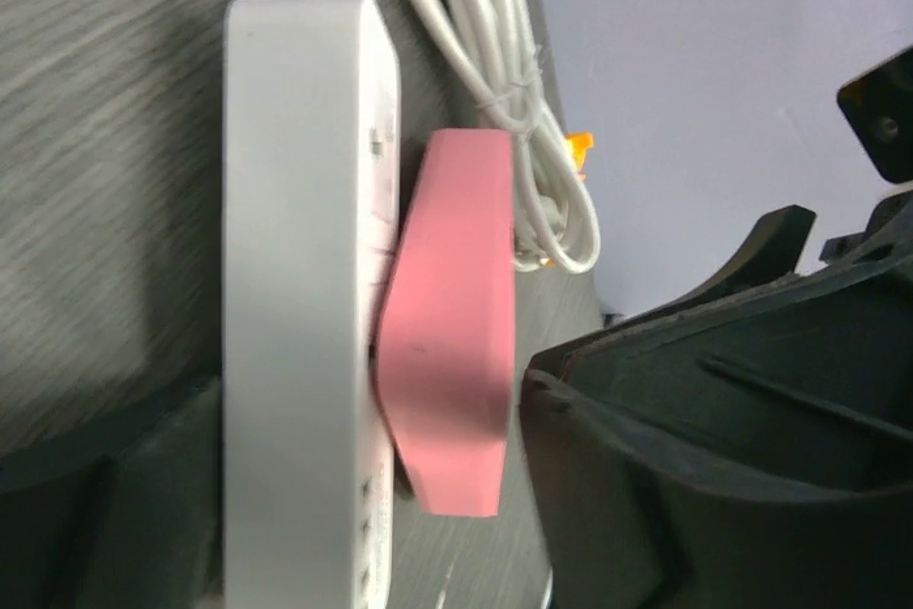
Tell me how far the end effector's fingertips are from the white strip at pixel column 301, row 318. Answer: 0.036m.
